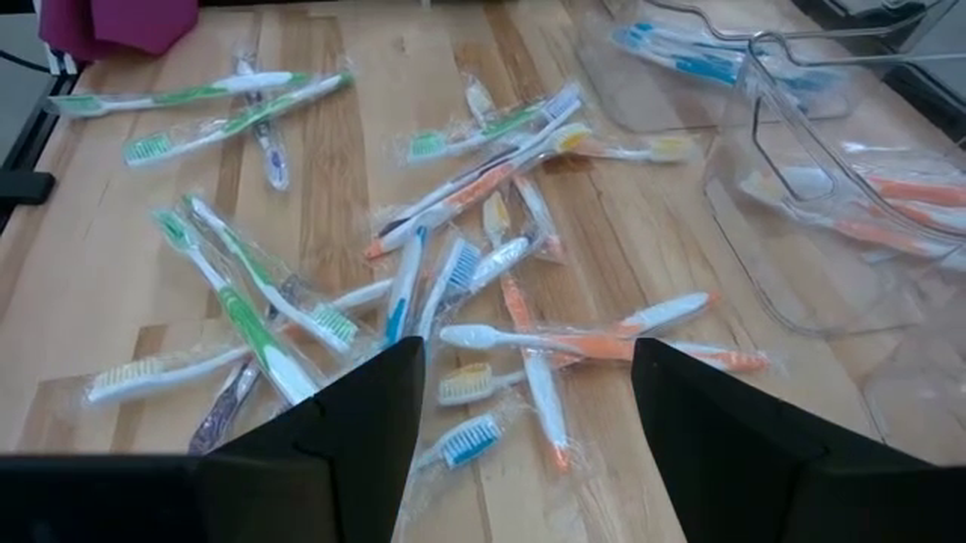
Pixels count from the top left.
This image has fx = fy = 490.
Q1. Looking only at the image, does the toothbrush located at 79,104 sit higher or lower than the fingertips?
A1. higher

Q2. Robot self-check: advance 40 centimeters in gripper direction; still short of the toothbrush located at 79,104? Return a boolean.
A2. false

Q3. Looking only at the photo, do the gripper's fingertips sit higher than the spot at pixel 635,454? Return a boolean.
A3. true

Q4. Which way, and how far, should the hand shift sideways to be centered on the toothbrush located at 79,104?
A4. left by 32.6 centimeters

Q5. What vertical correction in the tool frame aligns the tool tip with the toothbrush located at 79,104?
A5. up by 4.6 centimeters

